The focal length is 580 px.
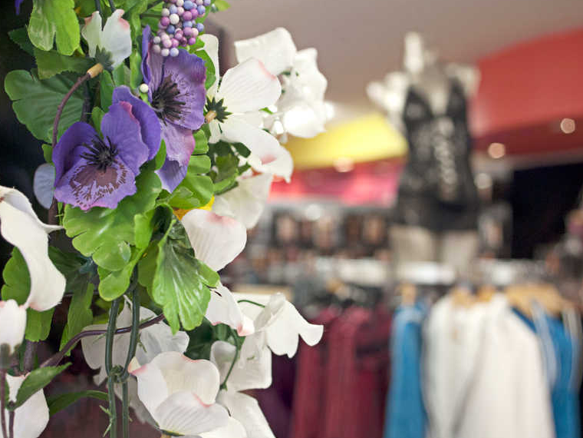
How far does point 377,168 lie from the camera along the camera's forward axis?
18.6 ft

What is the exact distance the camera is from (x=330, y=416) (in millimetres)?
2013

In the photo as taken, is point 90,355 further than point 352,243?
No

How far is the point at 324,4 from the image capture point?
2.57 metres

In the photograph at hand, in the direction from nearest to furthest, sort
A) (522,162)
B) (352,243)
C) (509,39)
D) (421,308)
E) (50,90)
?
1. (50,90)
2. (421,308)
3. (509,39)
4. (522,162)
5. (352,243)

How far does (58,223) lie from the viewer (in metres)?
0.51

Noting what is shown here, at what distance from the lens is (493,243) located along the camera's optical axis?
518cm

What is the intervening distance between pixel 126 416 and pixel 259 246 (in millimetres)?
5530

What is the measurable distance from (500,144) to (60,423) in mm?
3651

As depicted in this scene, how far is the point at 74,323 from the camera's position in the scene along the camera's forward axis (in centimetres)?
45

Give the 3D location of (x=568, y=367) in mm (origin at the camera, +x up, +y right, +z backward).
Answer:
(-523, 973, -2067)

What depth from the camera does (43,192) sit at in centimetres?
49

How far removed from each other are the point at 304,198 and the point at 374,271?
3505 millimetres

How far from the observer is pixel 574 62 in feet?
10.1

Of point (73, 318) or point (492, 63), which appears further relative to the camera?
point (492, 63)

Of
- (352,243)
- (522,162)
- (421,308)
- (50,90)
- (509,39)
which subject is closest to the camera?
(50,90)

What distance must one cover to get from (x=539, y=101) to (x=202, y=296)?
10.5 feet

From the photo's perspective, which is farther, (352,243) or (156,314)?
(352,243)

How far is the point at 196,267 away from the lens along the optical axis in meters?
0.42

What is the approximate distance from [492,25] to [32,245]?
3.06m

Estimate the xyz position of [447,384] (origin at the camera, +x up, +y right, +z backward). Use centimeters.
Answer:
(-56, 53, -198)

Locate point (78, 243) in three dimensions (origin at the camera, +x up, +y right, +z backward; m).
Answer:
(-0.02, -0.15, -0.39)

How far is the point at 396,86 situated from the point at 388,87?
95 mm
